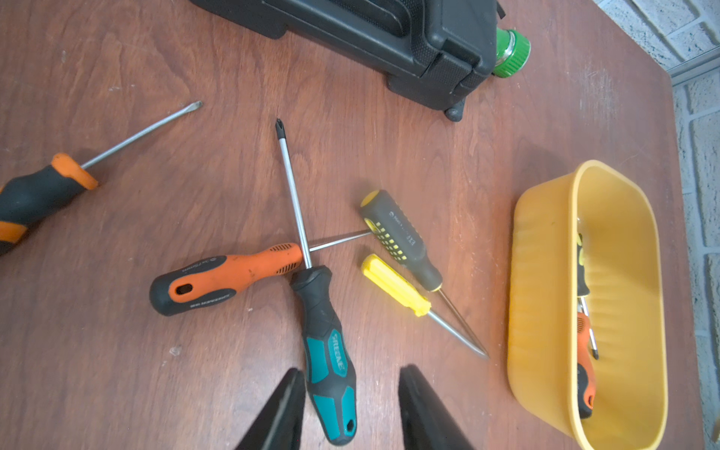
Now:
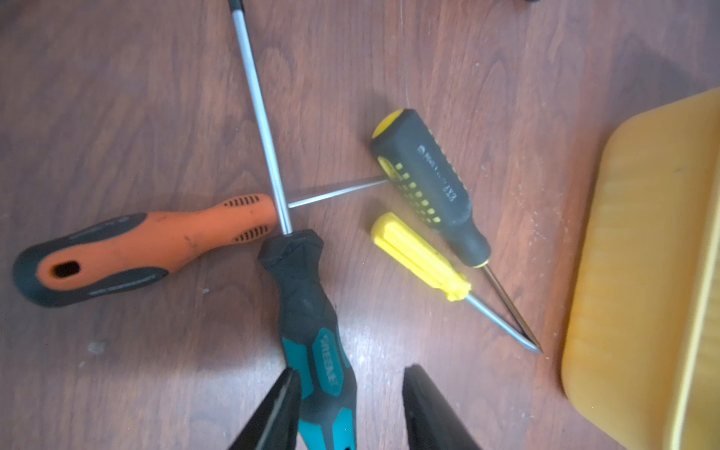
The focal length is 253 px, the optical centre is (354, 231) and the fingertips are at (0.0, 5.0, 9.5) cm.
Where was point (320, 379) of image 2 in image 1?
[332, 364]
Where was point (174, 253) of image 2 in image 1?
[242, 280]
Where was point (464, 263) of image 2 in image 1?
[425, 288]
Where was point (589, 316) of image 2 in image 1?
[519, 327]
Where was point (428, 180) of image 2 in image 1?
[397, 232]
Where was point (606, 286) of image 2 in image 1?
[526, 304]
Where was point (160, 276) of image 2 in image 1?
[231, 295]
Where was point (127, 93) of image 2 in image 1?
[211, 182]
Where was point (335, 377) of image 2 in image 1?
[342, 364]
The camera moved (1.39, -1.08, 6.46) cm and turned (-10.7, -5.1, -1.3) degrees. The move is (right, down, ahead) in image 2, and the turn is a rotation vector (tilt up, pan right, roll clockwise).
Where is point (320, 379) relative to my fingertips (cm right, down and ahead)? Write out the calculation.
In image 1: (332, 364)
Lens distortion: small
With the camera's turn undone = (332, 364) rotated by (10.7, 5.1, 1.3) degrees = (353, 308)
Disparity in y = 308 − 379 = -71 px
Pixels from centre = 308 − 231 = 77 px
Depth = (focal length × move down − pixels from centre × move ahead) ÷ disparity = (253 × (-1.08) − 77 × 6.46) ÷ (-71) = (-273.24 − 497.42) ÷ (-71) = -770.66 ÷ (-71) = 10.9 cm
Right of the camera ≈ -1.5 cm
Down from the camera ≈ 6.0 cm
From the fingertips = (right, down, depth) − fingertips = (-1.5, 6.0, 10.9) − (0.0, 5.0, 9.5) = (-1.5, 1.0, 1.4) cm
Is that point where the fingertips would close? maybe
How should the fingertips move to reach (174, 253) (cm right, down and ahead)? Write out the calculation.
In image 1: (242, 280)
Lens distortion: small
With the camera's turn undone = (242, 280) rotated by (10.7, 5.1, 1.3) degrees = (269, 229)
Disparity in x = 269 − 174 = 95 px
Pixels from centre = 269 − 354 = -85 px
Depth = (focal length × move right − pixels from centre × move ahead) ÷ disparity = (253 × 1.39 − (-85) × 6.46) ÷ 95 = (351.67 − (-549.1)) ÷ 95 = 900.77 ÷ 95 = 9.5 cm
Right of the camera = (x − centre x) × depth ÷ focal length = (174 − 354) × 9.5 ÷ 253 = -6.8 cm
Down from the camera = (y − centre y) × depth ÷ focal length = (253 − 231) × 9.5 ÷ 253 = 0.8 cm
From the fingertips = (right, down, depth) − fingertips = (-6.8, 0.8, 9.5) − (0.0, 5.0, 9.5) = (-6.8, -4.2, 0.0) cm
Is that point where the fingertips would close? no
